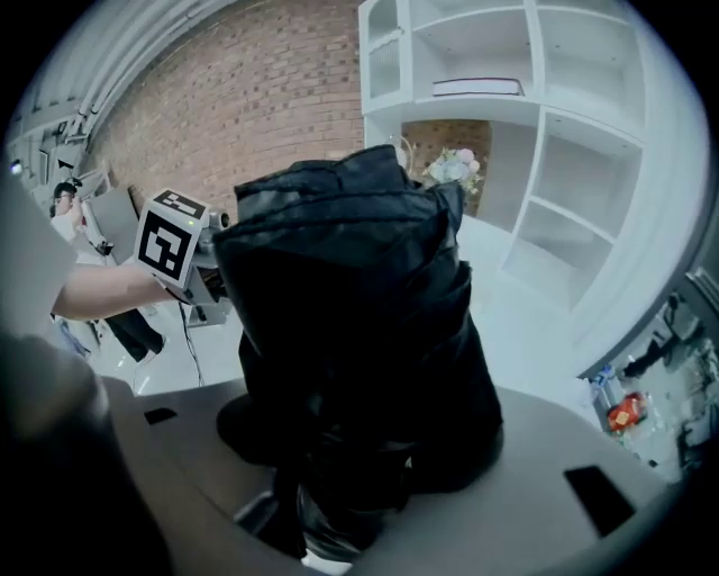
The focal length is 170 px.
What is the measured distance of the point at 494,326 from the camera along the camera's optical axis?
31.1 centimetres

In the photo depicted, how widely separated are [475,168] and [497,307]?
0.509 meters

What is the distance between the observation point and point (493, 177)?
2.635 ft

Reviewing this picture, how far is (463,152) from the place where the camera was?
48.0 cm

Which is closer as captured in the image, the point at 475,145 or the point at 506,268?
the point at 506,268

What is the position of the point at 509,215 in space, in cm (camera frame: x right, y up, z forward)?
(84.4, 40.0, 73.9)

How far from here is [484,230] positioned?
617 millimetres

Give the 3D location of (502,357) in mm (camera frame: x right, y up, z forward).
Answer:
(274, -138, 257)

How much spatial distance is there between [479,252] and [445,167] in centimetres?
34.1

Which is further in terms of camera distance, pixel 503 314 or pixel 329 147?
pixel 329 147

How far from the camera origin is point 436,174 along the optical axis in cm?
55.6

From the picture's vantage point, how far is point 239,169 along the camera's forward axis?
91.2cm

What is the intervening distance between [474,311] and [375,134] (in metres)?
0.870

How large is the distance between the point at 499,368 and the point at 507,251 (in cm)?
35.9

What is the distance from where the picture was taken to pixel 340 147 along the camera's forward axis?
0.865 metres

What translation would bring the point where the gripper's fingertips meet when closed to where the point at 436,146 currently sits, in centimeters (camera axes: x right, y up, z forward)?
(47.4, 91.0, 71.5)

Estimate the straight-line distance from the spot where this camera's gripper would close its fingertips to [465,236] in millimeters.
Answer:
782

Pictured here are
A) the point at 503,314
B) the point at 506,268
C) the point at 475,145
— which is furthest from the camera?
the point at 475,145

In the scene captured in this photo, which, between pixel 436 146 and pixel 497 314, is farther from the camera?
pixel 436 146

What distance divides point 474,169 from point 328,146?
2.751 feet

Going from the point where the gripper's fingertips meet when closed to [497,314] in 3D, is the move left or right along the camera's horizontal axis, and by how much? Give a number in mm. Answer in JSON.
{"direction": "right", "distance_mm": 329}

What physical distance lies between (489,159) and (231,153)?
1.745 m

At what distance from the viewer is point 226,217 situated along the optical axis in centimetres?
18.0

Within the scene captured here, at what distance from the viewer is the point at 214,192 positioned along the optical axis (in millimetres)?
1002

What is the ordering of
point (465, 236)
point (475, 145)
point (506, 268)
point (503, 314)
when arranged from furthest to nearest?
point (475, 145) → point (465, 236) → point (506, 268) → point (503, 314)

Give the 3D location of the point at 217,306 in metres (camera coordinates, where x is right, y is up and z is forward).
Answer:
(-0.192, -0.028, 0.187)
